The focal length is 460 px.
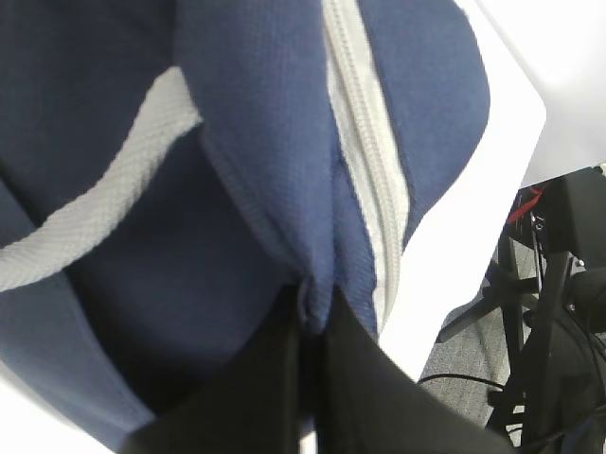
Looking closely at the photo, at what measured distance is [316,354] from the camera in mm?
100

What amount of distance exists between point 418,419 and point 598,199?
143.5 cm

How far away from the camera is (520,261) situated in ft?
4.75

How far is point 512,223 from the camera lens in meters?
1.27

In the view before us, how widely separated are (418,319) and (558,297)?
0.21 metres

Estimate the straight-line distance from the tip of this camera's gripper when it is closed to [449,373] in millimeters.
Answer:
1397

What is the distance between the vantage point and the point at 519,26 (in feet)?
2.19

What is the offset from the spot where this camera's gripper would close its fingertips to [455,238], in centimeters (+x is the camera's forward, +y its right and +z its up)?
(36.5, 15.7, 0.3)

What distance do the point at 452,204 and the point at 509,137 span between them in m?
0.18

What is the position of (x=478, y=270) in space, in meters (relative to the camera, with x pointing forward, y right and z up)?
(0.493, 0.185, -0.062)

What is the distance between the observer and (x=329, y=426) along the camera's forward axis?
79 millimetres

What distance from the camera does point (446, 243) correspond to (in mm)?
474

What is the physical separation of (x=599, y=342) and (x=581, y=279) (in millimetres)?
70

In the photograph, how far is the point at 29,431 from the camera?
0.24 meters

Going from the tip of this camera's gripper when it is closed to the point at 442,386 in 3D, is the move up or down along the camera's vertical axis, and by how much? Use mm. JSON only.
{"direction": "down", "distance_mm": 477}

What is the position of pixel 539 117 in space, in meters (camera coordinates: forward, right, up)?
(0.671, 0.337, 0.133)

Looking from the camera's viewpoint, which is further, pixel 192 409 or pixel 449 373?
pixel 449 373

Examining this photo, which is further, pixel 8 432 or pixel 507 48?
pixel 507 48

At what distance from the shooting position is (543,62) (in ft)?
2.23

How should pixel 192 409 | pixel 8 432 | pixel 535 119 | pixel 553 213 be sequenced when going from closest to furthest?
pixel 192 409 < pixel 8 432 < pixel 535 119 < pixel 553 213

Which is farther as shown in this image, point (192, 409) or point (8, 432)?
point (8, 432)

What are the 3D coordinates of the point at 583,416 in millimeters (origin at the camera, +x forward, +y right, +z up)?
(503, 301, -221)

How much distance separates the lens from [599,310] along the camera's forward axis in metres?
0.51

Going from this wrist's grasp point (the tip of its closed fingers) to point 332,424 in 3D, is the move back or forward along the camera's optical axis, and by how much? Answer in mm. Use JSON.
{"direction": "back", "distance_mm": 49}

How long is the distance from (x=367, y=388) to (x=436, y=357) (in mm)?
1400

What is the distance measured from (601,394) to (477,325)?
3.361 ft

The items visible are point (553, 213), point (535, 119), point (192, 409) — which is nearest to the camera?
point (192, 409)
